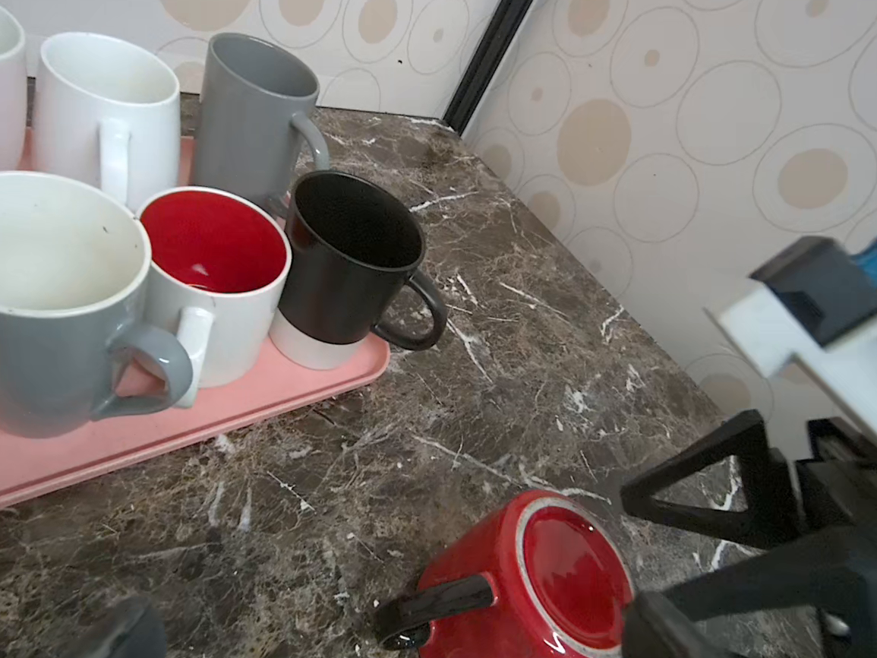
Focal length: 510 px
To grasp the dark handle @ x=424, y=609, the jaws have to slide right.
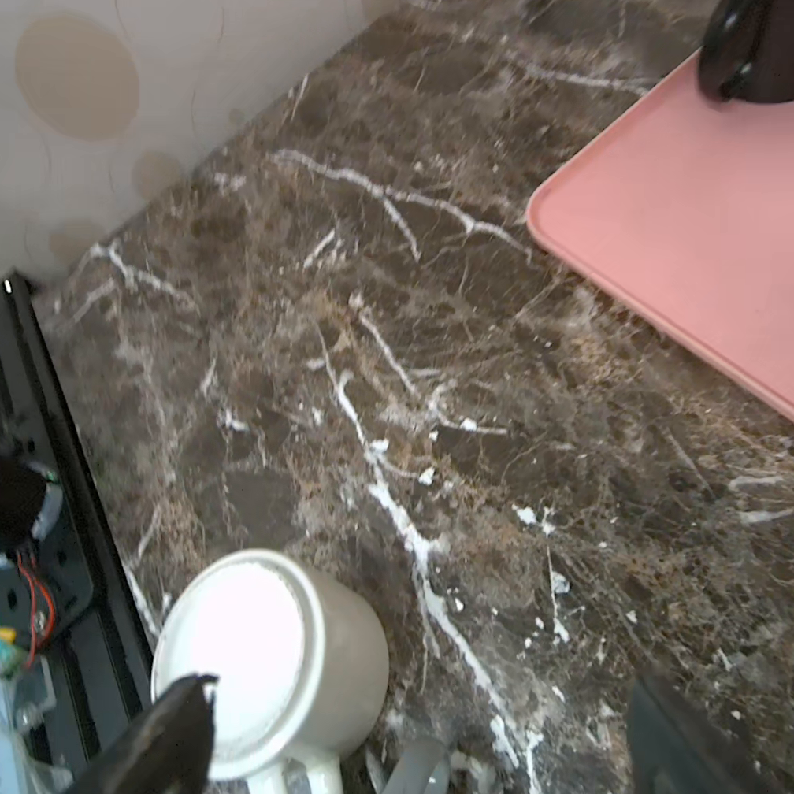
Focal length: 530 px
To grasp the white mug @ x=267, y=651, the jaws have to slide left.
